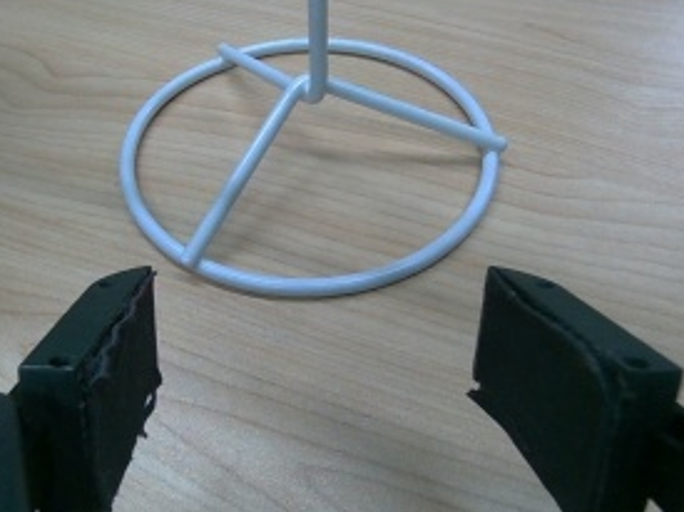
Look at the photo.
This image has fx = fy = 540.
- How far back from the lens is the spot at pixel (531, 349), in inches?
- 3.5in
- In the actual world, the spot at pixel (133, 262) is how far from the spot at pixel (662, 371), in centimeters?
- 14.3cm
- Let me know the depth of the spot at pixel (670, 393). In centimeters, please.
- 7.1cm
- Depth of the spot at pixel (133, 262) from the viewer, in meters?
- 0.166m
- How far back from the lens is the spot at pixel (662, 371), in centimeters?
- 7.1cm
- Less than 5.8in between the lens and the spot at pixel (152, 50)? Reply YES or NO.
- NO
